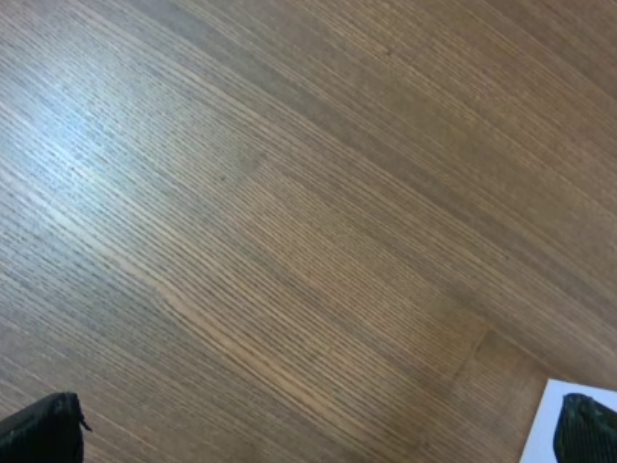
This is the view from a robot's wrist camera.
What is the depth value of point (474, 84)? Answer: Around 12.4 in.
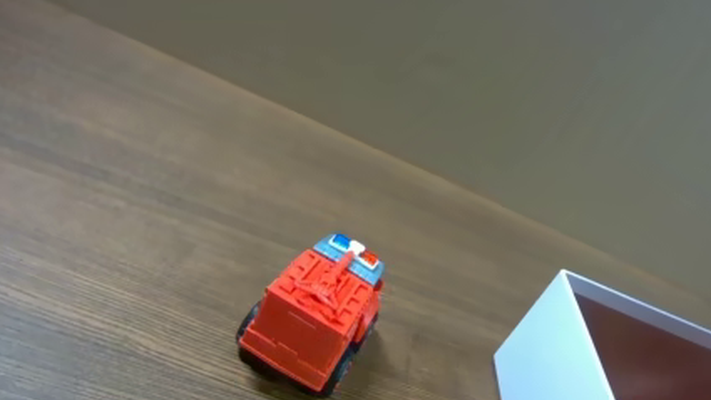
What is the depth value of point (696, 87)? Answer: Around 21.6 in.
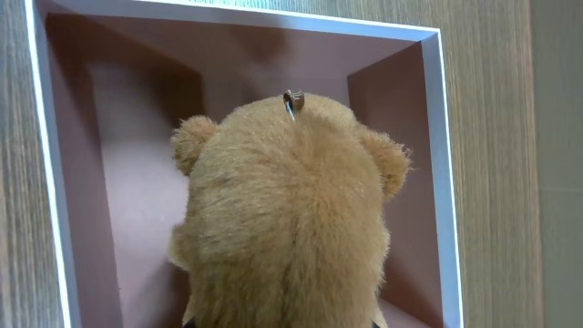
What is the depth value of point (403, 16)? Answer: Around 11.0 in.
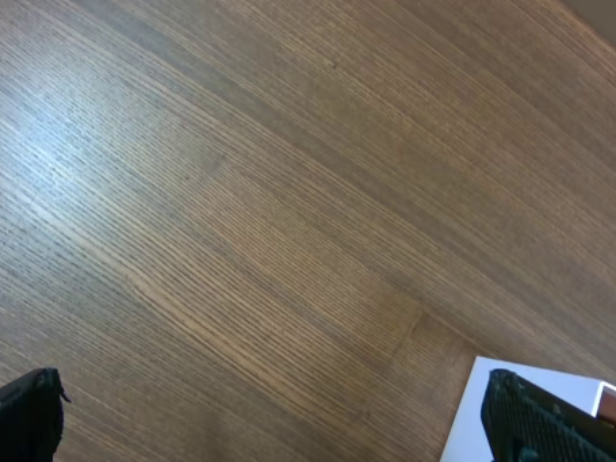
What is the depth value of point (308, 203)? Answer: Around 11.3 in.
